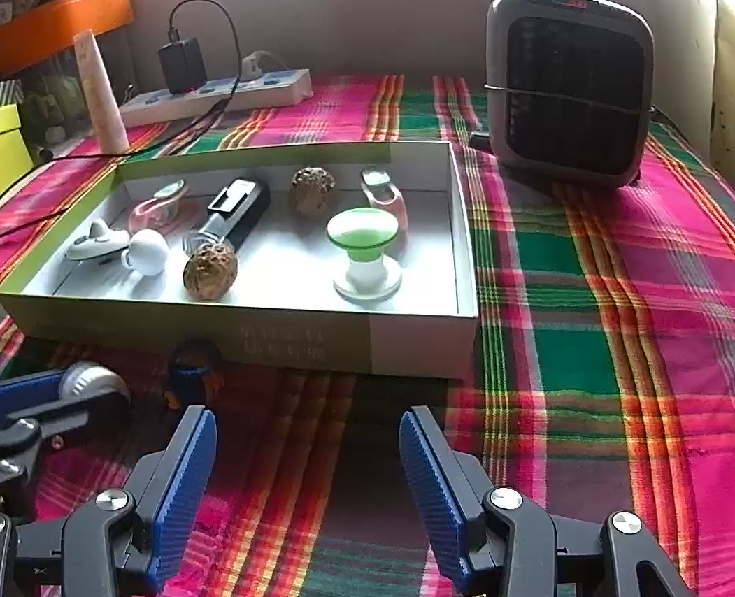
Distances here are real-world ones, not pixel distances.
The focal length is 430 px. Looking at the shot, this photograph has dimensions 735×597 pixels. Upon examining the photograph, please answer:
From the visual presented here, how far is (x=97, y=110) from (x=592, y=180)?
0.456m

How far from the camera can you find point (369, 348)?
15.8cm

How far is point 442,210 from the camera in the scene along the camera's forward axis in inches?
9.88

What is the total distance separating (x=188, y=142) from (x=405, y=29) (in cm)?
34.9

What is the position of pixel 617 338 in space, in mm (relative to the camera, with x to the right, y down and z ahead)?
(118, 18, 177)

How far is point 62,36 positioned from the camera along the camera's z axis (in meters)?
0.388

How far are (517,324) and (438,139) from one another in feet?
0.683

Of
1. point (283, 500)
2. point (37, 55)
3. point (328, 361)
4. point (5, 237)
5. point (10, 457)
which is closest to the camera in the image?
point (10, 457)

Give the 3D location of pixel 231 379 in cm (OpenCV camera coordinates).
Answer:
(-5.7, 3.4, 17.2)

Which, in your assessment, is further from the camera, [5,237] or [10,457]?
[5,237]

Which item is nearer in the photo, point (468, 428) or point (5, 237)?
point (468, 428)

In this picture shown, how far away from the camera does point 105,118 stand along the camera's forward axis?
1.177 ft

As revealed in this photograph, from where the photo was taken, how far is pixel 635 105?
0.715 ft

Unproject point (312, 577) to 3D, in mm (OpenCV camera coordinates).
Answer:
(-14, 87, 114)

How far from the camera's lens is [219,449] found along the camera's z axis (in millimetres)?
148

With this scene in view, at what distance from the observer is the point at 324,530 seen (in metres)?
0.126

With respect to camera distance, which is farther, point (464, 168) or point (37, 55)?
point (37, 55)

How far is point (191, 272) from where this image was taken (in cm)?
19.2

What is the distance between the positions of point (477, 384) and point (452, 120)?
0.950 feet

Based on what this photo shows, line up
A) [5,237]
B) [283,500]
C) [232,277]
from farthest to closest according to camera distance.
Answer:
[5,237] → [232,277] → [283,500]

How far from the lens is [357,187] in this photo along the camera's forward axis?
10.67 inches

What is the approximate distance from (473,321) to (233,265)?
11.7cm

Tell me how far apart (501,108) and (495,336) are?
16.6 cm
